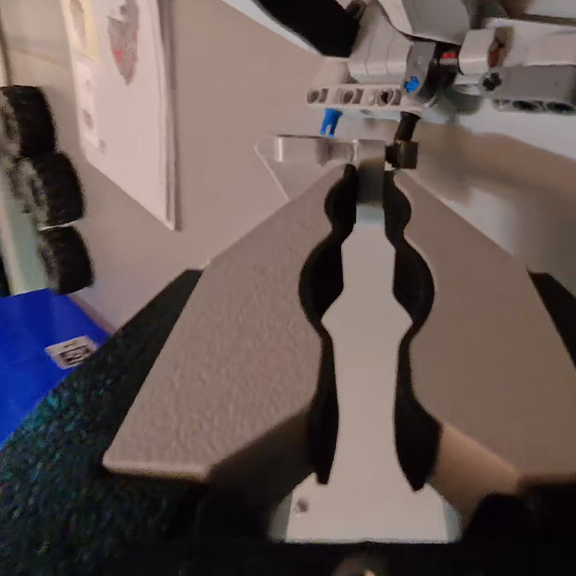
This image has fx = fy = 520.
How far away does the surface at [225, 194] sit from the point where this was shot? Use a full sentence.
From the lens, the surface at [225, 194] is about 257 millimeters away.
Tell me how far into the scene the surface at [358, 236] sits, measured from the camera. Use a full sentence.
The range from the camera to the surface at [358, 236] is 194 millimeters.
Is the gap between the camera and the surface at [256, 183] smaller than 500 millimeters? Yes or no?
Yes.
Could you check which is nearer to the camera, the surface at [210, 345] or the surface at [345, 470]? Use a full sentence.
For the surface at [210, 345] versus the surface at [345, 470], closer to the camera is the surface at [210, 345].
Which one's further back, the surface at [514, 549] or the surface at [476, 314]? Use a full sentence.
When the surface at [514, 549] and the surface at [476, 314] are compared by camera distance, the farther is the surface at [476, 314].
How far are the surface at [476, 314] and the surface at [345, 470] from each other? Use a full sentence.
Measured in 3D, the distance from the surface at [476, 314] to the surface at [345, 470] is 186 millimeters.
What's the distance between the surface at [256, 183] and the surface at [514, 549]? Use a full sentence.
The distance of the surface at [256, 183] from the surface at [514, 549] is about 198 millimeters.
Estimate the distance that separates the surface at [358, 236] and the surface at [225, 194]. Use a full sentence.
The real-world distance between the surface at [358, 236] and the surface at [225, 194] is approximately 88 millimeters.
